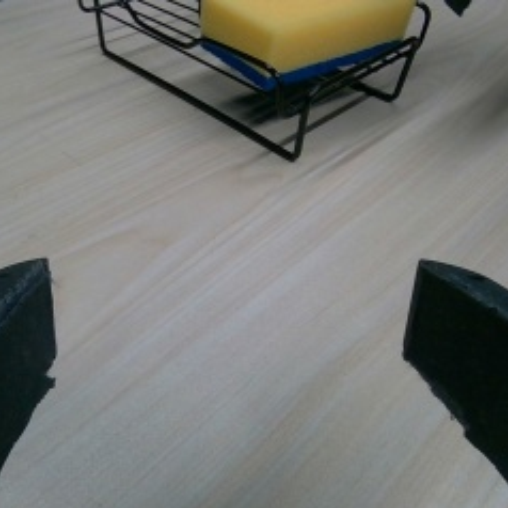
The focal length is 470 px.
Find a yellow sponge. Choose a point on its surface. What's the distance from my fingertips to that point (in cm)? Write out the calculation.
Where the fingertips would meet: pixel (229, 287), depth: about 11.4 cm
Yellow sponge: pixel (295, 33), depth: about 24.5 cm
Forward = object depth - fingertip depth = 24.5 - 11.4 = 13.1 cm
Right of the fingertips: about 4.6 cm
Down from the fingertips: about -12.6 cm
Straight-line distance = sqrt(forward^2 + right^2 + down^2) = sqrt(13.1^2 + 4.6^2 + (-12.6)^2) = 18.7 cm
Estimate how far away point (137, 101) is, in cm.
31.4
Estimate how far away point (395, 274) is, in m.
0.21
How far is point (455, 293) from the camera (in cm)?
8.1
